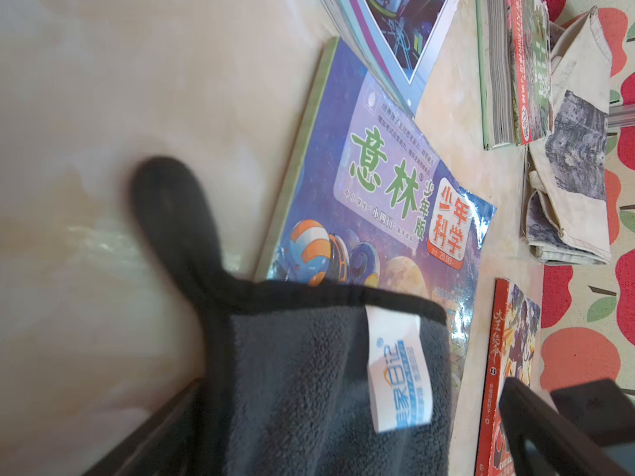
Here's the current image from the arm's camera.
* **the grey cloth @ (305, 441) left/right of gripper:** left
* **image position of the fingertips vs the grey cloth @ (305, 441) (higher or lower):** higher
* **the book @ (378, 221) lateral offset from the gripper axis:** 0.011 meters right
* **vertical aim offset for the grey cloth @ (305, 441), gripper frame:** 0.017 meters down
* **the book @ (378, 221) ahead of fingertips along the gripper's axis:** 0.079 meters
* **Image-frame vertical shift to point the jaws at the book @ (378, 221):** up
